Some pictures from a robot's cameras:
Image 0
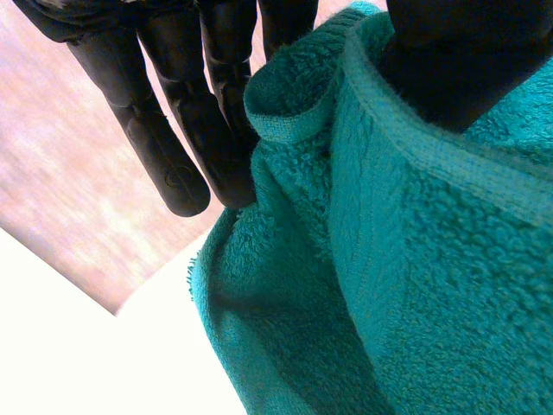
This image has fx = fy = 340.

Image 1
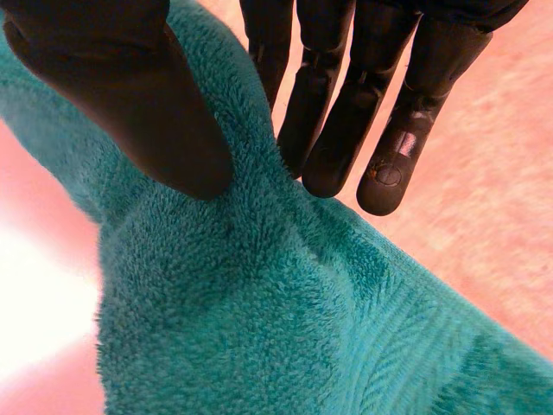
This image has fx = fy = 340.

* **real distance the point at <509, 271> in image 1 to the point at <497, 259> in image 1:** 25 mm
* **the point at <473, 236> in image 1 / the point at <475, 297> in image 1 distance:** 104 mm
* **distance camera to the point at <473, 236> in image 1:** 559 mm
